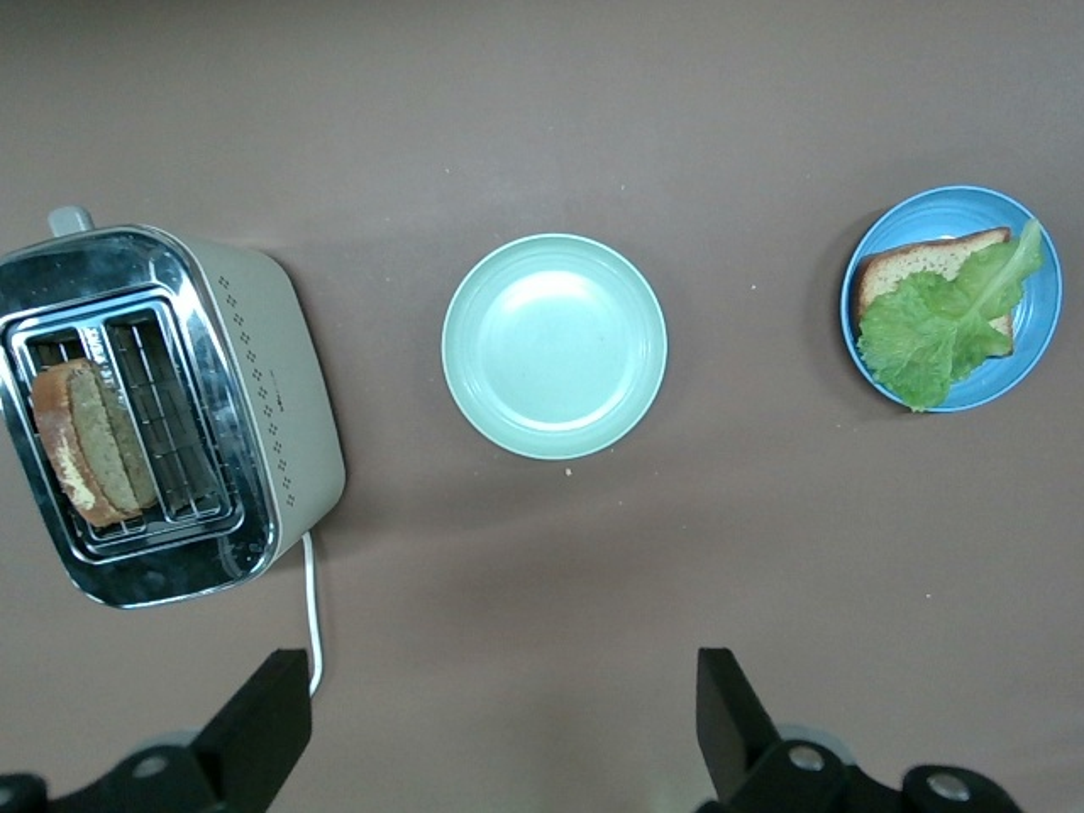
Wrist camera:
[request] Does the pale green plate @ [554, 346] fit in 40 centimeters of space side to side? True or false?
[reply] True.
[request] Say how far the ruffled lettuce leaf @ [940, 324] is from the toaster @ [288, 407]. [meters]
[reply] Roughly 0.543 meters in a straight line.
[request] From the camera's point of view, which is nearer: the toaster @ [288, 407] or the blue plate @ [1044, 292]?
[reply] The toaster, I think.
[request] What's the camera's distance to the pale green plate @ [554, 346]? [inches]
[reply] Depth: 23.3 inches.
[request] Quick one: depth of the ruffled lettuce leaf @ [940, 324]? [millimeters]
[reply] About 559 millimeters.
